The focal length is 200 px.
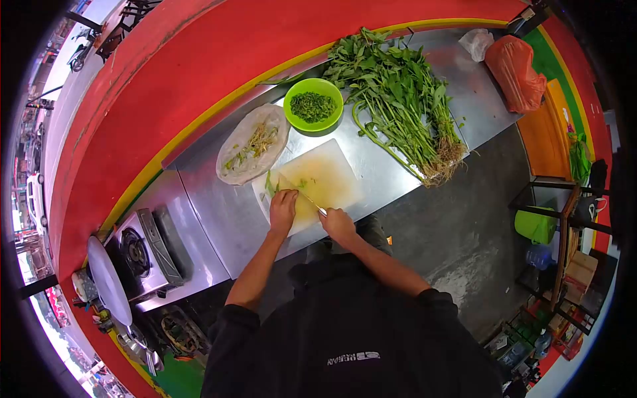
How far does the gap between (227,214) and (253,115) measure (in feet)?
1.10

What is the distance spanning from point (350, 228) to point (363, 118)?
34.4 cm

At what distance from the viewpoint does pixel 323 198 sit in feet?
2.01

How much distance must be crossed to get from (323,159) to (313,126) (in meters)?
0.11

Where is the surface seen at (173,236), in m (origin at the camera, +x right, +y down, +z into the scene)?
(-0.586, 0.153, 0.674)

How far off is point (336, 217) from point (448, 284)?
1620mm

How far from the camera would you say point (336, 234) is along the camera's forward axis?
523 millimetres

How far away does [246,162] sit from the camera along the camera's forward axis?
0.61 m

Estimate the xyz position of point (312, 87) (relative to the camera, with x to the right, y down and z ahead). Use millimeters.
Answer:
(-13, -354, 573)

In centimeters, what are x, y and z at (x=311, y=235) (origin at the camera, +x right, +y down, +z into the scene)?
(-1.5, 11.2, 63.3)

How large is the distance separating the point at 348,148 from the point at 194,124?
1.614 feet

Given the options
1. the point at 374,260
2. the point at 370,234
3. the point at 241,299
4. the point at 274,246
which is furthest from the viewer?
the point at 370,234

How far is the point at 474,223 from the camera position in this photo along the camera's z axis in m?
1.37

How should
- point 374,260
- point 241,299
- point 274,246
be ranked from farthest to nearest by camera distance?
point 274,246
point 374,260
point 241,299

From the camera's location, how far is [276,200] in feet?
1.84

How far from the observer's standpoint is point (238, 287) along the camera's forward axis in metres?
0.40

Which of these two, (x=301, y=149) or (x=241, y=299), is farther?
(x=301, y=149)

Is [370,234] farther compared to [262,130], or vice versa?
[370,234]

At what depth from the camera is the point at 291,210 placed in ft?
1.87

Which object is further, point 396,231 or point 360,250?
point 396,231

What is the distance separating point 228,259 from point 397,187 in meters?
0.61

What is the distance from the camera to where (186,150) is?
2.026 feet

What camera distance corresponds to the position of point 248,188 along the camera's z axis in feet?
2.06
